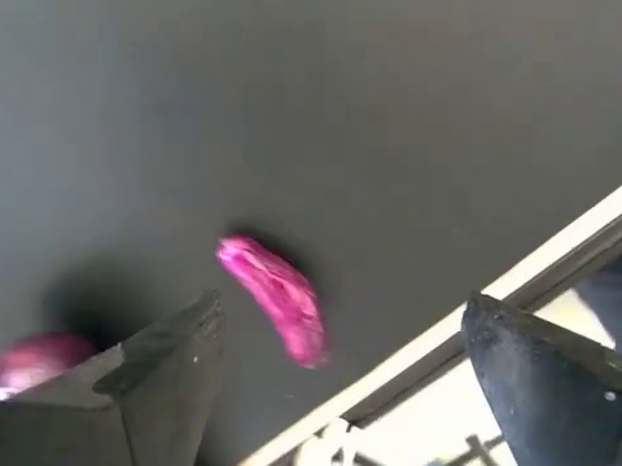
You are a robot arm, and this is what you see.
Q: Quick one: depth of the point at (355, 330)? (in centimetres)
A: That's 19.9cm.
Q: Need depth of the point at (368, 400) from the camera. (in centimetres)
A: Its depth is about 22.8cm.
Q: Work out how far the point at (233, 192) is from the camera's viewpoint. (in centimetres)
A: I'd estimate 15.2cm.
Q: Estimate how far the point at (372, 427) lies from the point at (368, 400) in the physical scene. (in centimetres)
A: About 2.9cm.
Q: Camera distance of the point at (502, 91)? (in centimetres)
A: I'd estimate 14.6cm.
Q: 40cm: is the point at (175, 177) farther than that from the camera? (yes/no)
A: No
